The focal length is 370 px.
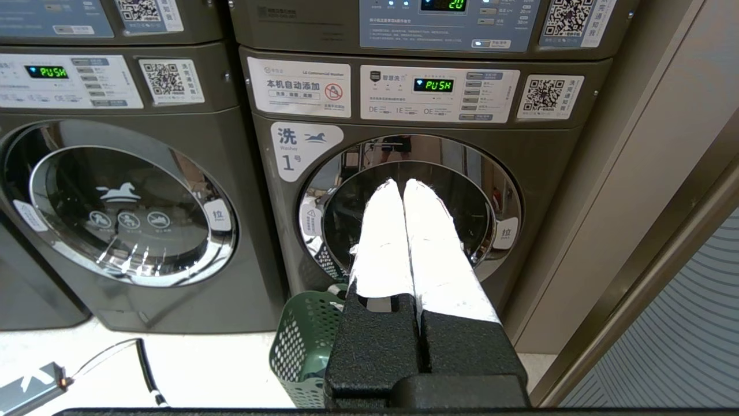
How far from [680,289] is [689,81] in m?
0.409

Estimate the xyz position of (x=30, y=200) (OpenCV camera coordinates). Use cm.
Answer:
(-81.6, -2.0, 89.9)

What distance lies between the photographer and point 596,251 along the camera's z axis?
92.5 cm

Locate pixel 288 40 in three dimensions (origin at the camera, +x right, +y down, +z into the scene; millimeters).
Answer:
(-136, -282, 628)

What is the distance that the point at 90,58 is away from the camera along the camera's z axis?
26.22 inches

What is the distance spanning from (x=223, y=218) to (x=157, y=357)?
65.7 centimetres

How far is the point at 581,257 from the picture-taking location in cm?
94.4

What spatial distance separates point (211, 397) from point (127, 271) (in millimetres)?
464

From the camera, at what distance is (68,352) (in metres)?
1.254

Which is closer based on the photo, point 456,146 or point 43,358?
point 456,146

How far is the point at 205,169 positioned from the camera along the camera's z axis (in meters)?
0.843

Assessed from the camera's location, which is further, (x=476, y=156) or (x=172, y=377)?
(x=172, y=377)

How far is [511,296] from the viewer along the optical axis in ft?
3.899

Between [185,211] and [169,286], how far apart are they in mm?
323

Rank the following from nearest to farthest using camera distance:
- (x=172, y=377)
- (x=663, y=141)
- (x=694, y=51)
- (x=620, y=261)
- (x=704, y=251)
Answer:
(x=704, y=251), (x=694, y=51), (x=663, y=141), (x=620, y=261), (x=172, y=377)

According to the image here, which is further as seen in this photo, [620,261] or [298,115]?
[620,261]

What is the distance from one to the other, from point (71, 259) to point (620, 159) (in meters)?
1.376

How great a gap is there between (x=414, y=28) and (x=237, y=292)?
91.6cm

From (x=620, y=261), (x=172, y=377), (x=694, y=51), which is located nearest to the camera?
(x=694, y=51)

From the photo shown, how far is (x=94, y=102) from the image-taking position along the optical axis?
2.373 ft

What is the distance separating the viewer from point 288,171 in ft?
2.682

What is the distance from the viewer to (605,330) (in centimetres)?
55.6

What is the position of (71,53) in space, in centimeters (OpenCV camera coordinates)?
(-52.5, -27.4, 65.8)
